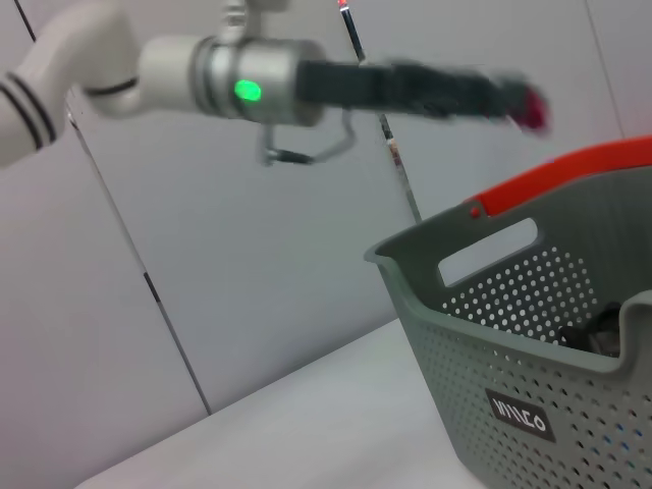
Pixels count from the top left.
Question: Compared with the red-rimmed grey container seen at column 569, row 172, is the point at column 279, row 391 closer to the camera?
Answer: nope

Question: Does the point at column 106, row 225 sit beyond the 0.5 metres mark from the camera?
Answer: yep

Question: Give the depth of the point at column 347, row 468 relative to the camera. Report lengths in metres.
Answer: roughly 0.573 metres

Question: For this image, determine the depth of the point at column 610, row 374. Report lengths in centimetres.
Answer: roughly 26.6 centimetres

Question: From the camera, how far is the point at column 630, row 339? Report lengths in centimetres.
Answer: roughly 24.8 centimetres

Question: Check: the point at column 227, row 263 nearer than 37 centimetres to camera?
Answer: nope

